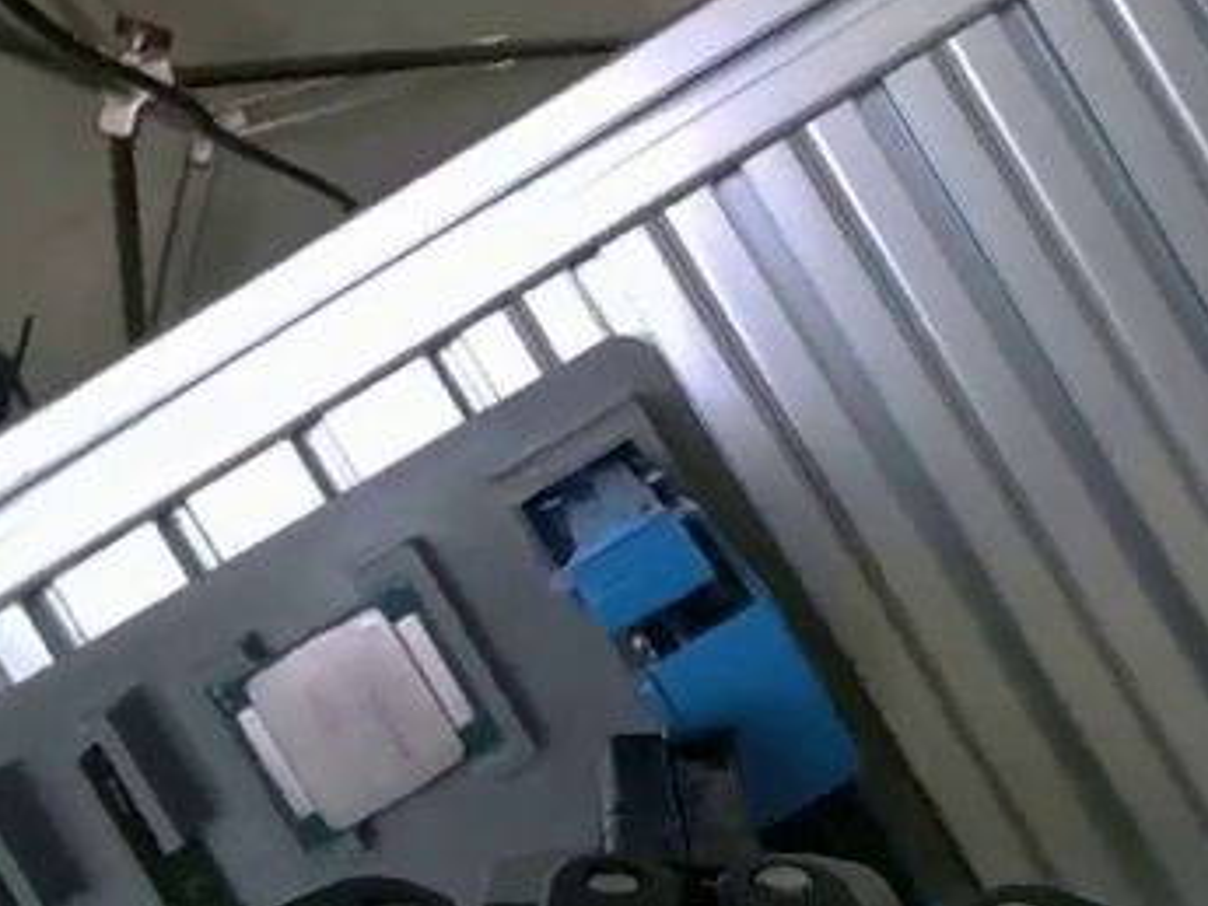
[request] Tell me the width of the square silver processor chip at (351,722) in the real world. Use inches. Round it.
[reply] 2 inches
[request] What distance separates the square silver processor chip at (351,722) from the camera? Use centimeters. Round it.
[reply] 32 centimeters
